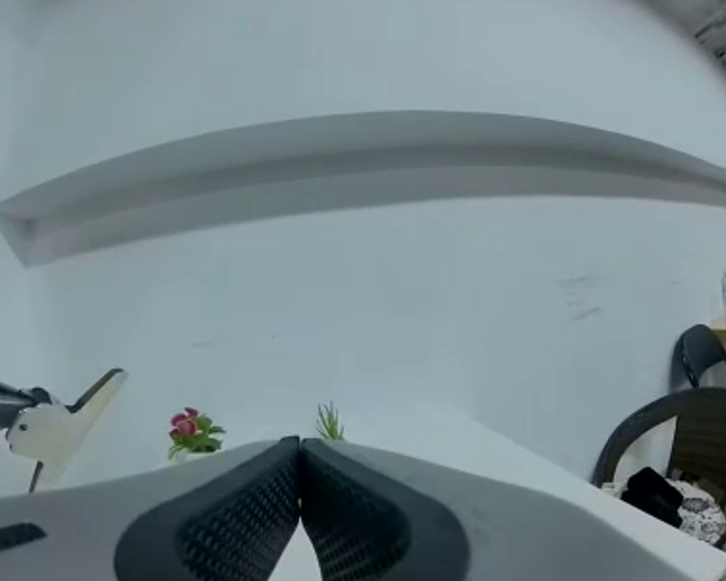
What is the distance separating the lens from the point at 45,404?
15.6 centimetres

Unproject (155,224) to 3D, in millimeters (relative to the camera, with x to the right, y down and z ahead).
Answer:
(-530, -176, 623)

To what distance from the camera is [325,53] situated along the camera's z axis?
593mm

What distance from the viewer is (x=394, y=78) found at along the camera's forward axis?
24.24 inches

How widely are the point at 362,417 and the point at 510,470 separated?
13.61 inches

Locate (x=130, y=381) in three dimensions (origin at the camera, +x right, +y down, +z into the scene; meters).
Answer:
(-0.582, 0.238, 0.574)

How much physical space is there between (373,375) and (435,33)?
93.1 centimetres

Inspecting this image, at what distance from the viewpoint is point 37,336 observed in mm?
518

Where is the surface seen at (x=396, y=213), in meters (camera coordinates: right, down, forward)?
(0.090, -0.198, 0.749)

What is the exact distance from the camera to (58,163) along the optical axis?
43.7 centimetres

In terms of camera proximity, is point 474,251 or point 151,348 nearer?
point 151,348

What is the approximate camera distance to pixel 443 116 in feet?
2.118

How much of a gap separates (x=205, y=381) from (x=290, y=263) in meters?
0.358

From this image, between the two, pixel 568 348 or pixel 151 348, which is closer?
pixel 151 348

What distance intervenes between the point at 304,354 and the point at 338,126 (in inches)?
21.11

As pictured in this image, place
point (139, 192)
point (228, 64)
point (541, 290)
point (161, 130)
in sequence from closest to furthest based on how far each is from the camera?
1. point (161, 130)
2. point (228, 64)
3. point (139, 192)
4. point (541, 290)

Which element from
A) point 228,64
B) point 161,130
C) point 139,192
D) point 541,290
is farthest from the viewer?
point 541,290

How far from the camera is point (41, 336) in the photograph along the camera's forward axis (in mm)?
521

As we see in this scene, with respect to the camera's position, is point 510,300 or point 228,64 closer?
point 228,64

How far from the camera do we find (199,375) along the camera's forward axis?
0.614 meters

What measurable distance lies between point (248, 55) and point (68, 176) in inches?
21.20

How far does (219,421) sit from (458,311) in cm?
66.0

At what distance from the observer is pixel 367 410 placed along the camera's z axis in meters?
0.687
